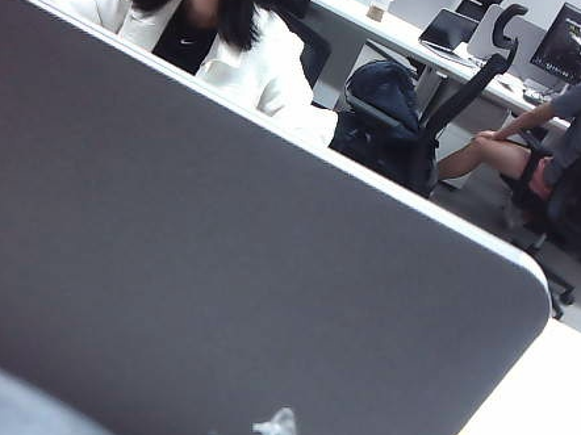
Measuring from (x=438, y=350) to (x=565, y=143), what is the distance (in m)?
2.73

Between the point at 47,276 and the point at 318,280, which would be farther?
the point at 47,276

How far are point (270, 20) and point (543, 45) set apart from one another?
2842 millimetres

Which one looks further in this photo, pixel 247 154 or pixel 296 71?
pixel 296 71

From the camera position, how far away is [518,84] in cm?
337.9

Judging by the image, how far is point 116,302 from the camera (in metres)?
0.43

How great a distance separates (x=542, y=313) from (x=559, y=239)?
9.253ft

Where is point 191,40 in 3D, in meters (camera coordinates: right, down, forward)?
(-0.205, -0.367, 1.235)

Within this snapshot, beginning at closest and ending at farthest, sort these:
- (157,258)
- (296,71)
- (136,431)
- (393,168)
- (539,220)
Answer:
1. (157,258)
2. (136,431)
3. (296,71)
4. (393,168)
5. (539,220)

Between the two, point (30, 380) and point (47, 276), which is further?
point (30, 380)

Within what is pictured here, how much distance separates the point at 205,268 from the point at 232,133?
9.6cm

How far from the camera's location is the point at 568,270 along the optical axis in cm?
358.6

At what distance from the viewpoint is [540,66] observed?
3521 millimetres

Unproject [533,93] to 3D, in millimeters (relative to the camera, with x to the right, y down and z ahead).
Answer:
(1336, -681, 3277)

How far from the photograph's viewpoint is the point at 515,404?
2.797ft

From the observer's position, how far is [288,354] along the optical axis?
0.41 meters

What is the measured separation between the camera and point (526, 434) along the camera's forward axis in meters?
0.81

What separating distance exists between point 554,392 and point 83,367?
742 mm

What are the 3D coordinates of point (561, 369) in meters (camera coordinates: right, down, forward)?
(0.449, 0.252, 0.990)

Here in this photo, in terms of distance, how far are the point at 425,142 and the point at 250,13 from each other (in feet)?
4.69

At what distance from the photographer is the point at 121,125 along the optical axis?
0.38m

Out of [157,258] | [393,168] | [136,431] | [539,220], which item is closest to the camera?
[157,258]

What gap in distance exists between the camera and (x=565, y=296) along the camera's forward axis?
10.269 feet
